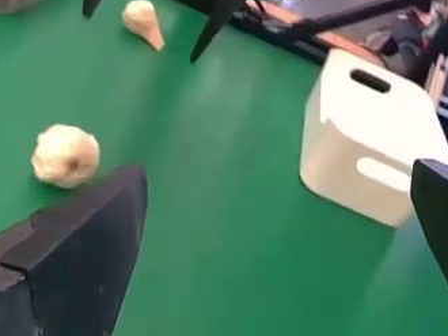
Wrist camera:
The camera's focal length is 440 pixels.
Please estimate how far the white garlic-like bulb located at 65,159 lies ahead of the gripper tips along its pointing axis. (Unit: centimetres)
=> 18.2
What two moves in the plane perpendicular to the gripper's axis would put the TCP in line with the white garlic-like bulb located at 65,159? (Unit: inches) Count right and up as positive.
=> (-5.2, -3.3)
